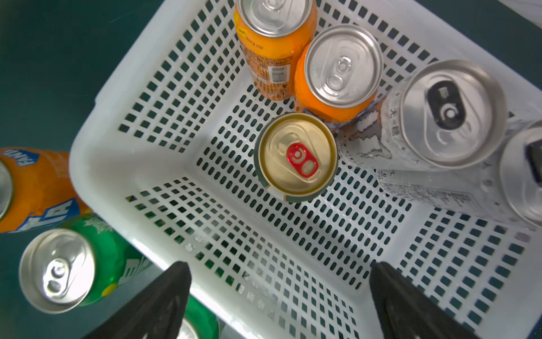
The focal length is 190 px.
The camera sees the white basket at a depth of 21.3 cm.
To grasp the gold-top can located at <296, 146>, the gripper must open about 5.8 cm.
